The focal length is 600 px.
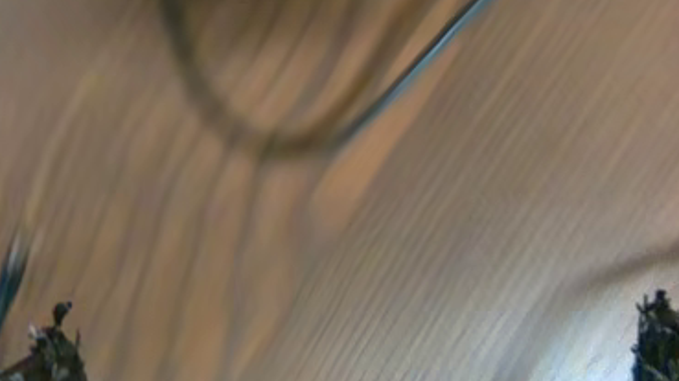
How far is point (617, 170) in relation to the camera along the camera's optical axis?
226 mm

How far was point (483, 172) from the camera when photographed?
0.232 metres

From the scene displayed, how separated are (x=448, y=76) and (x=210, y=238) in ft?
0.379

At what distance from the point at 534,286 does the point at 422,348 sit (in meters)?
0.050

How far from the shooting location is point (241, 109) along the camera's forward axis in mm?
242

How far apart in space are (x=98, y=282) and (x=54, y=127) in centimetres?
6.8

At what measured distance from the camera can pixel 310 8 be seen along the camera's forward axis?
237 millimetres

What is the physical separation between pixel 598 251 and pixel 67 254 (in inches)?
8.51

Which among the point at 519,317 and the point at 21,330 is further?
the point at 21,330

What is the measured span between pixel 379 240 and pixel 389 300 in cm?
2.4

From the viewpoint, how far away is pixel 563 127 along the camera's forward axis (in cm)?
22.7

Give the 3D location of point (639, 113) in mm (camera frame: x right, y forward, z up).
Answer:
(114, 224, 29)

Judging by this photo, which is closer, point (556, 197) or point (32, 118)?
point (556, 197)

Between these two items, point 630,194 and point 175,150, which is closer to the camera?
point 630,194

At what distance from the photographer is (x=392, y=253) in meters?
0.238

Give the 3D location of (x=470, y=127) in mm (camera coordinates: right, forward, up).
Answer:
(51, 232, 24)

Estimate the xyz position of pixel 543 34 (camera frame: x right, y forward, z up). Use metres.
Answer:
(0.079, 0.227, 0.060)

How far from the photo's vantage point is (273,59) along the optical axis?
239 millimetres

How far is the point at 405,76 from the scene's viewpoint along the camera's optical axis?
234 mm

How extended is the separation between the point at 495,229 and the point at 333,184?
66mm

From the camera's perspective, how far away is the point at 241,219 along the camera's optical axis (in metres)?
0.244
